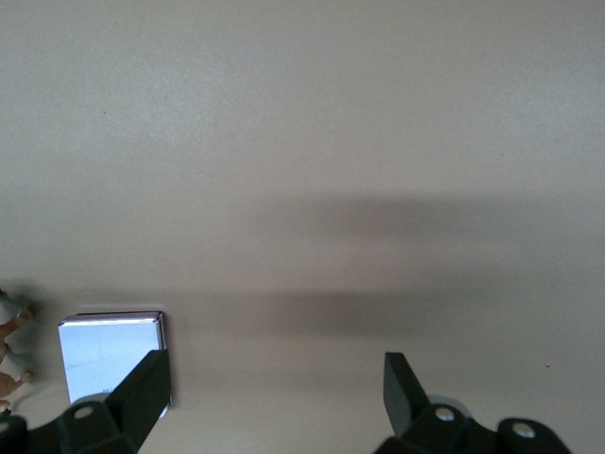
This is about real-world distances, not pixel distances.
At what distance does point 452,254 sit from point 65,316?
1.015ft

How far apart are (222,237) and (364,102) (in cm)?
14.3

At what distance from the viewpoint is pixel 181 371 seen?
30.0cm

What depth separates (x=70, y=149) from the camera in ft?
0.869

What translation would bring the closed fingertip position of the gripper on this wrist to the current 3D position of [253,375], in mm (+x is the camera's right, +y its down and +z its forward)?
(-31, 62, 137)

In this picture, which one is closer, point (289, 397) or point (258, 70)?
point (258, 70)

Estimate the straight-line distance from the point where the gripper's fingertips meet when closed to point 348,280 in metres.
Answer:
0.130

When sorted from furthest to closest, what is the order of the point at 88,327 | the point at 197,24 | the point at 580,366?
the point at 580,366 > the point at 88,327 > the point at 197,24

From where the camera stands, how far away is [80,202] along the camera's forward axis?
0.894 ft

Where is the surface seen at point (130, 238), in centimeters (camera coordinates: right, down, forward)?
(-13.3, 0.8, 27.8)

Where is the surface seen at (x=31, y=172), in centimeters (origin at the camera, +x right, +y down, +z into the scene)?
(-20.2, -4.1, 26.8)

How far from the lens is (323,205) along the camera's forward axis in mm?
273

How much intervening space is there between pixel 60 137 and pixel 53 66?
48 millimetres

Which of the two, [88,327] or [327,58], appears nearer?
[327,58]

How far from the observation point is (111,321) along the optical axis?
274mm

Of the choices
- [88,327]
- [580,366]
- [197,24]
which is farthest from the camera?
[580,366]

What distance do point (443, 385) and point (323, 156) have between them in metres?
0.212

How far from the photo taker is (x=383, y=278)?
0.284 metres

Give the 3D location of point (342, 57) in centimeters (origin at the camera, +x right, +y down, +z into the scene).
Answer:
(2.6, -11.9, 25.3)

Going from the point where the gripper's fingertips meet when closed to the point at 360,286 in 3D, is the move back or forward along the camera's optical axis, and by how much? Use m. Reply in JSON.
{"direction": "forward", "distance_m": 0.121}

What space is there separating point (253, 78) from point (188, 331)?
0.200 m

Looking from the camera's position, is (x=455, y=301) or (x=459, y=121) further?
(x=455, y=301)

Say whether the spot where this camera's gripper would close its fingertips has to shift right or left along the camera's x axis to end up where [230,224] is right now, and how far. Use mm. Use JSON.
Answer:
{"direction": "left", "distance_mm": 45}

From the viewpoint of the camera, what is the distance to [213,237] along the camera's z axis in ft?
0.911

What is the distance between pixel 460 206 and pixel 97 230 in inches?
10.82

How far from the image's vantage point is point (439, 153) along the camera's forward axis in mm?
265

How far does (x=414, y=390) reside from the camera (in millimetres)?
117
